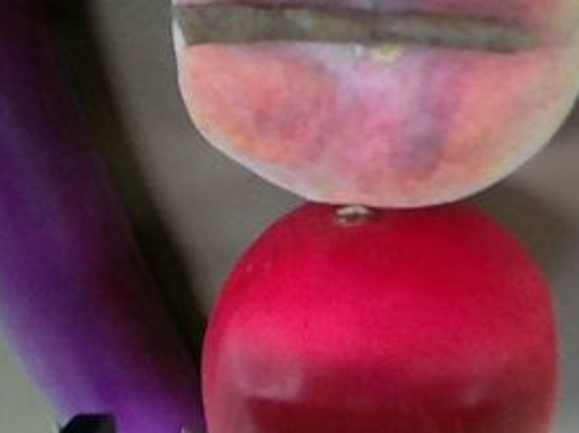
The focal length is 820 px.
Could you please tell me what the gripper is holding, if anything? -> The gripper doesn't appear to be holding anything that can be seen in this photo.
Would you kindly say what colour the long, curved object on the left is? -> The long, curved object on the left is purple.
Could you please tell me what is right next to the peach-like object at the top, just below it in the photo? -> A round, shiny red object that looks like a fruit is right below it.
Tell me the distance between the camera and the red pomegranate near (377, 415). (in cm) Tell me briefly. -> 14.9 centimetres, roughly.
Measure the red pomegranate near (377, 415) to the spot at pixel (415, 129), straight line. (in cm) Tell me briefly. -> My estimate is 5.5 centimetres.
